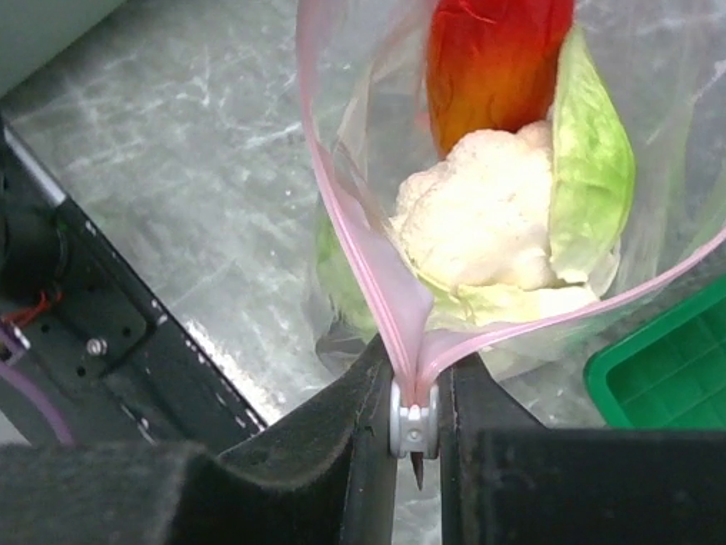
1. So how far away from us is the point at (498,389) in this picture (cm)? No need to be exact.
10
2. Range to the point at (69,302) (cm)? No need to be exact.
46
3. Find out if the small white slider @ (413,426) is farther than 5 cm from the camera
yes
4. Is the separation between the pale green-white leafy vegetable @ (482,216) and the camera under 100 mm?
no
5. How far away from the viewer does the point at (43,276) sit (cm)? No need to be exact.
44
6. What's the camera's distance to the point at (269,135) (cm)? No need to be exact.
46
